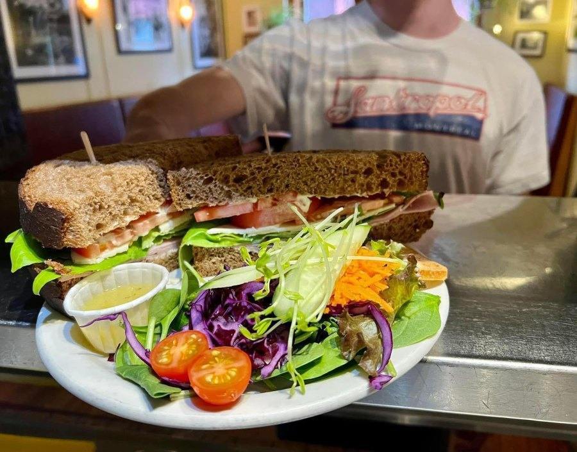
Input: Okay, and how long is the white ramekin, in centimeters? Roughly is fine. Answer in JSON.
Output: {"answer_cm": 6}
